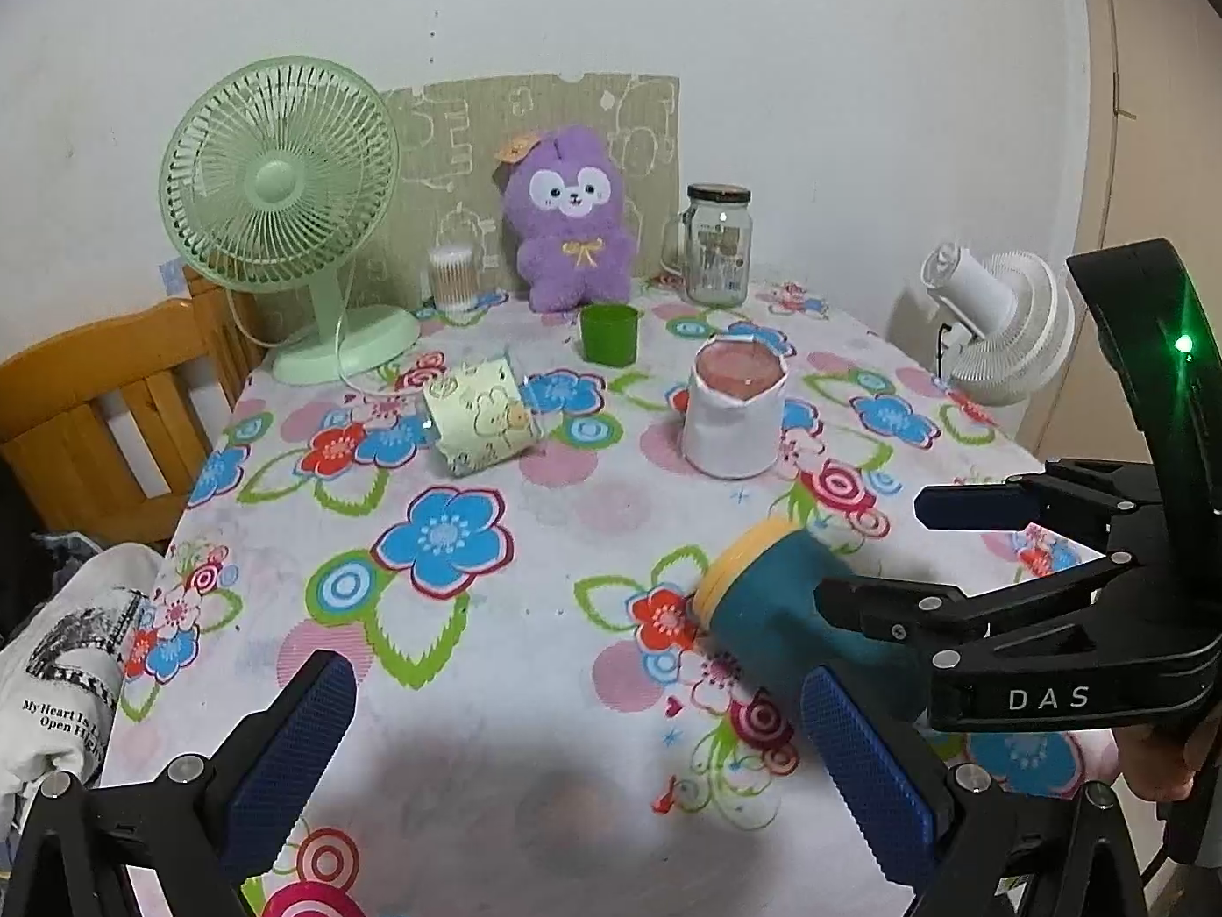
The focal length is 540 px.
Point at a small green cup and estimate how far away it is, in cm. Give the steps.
Pixel: (606, 325)
Edge pixels: (581, 332), (636, 337)
Size in pixels = √((636 − 581)² + (337 − 332)²) = 55 px
True size ≈ 4.9 cm
Depth = focal length × true size ÷ size in pixels = 540 × 4.9 ÷ 55 = 48.1 cm
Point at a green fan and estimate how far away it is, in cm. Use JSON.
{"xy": [280, 171], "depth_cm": 32.2}
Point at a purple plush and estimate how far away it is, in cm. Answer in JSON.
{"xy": [562, 199], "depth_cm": 52.4}
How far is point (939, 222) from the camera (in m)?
0.716
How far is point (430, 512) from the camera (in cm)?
33.4
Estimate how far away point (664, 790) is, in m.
0.196
